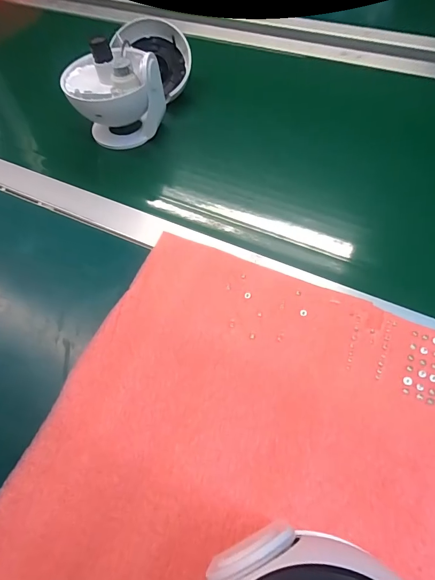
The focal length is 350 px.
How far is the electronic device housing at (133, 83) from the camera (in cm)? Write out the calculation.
Edges: (79, 113), (187, 40)
Actual span ≈ 18.0 cm
Span in the image = √((187 - 79)² + (113 - 40)²) = 130 px
Distance from the camera = focal length × actual span / span in the image = 350 × 18.0 / 130 = 48.5 cm
